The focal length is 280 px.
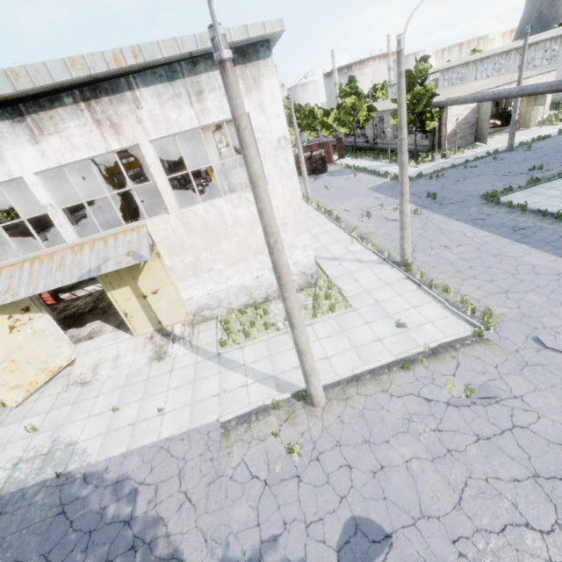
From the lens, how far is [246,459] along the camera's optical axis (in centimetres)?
756

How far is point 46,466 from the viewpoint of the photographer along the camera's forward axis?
29.5 feet

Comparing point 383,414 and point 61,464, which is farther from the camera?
point 61,464

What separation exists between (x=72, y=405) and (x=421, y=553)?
12.3 meters

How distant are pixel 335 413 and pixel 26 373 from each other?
12.5m

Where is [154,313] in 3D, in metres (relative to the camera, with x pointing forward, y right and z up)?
(13.07, -5.90, -1.53)

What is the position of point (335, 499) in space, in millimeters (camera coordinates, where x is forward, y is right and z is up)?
(6398, 1250, -4969)

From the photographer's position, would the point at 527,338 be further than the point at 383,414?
Yes

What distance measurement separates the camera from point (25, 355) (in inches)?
453

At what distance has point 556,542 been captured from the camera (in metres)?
5.06

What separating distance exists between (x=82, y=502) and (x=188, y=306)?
747 cm

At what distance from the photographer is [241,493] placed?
22.9 feet

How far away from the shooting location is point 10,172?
31.6 feet

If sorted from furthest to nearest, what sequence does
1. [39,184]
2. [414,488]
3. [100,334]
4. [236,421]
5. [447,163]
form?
[447,163] → [100,334] → [39,184] → [236,421] → [414,488]

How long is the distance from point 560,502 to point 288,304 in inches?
259

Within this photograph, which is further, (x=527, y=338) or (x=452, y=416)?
(x=527, y=338)

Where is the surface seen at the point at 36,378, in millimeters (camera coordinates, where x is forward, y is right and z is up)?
(11828, -10294, -4084)

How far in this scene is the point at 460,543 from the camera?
17.5 ft

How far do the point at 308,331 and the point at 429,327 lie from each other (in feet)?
14.6

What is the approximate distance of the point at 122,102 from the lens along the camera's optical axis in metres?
9.37

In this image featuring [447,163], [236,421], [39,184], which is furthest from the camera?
[447,163]

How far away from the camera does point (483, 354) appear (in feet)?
28.3

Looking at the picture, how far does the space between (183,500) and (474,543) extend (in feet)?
21.1
